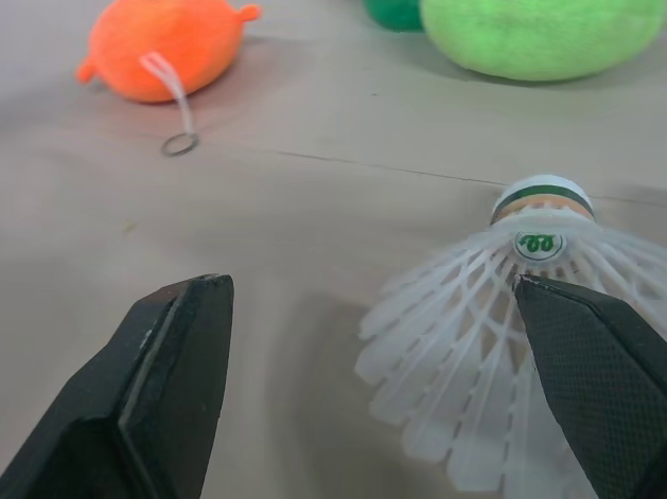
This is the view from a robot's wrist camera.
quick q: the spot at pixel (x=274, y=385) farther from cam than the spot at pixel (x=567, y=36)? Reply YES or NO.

NO

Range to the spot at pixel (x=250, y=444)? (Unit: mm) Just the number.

98

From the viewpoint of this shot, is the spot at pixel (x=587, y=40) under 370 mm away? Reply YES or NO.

YES

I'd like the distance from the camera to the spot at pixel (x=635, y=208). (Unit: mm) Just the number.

132

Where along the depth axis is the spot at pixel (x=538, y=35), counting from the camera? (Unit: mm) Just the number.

169

